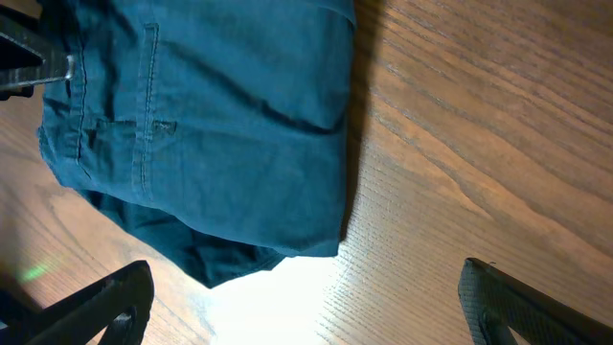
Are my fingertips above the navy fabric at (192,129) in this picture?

no

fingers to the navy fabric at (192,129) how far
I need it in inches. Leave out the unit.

6.6

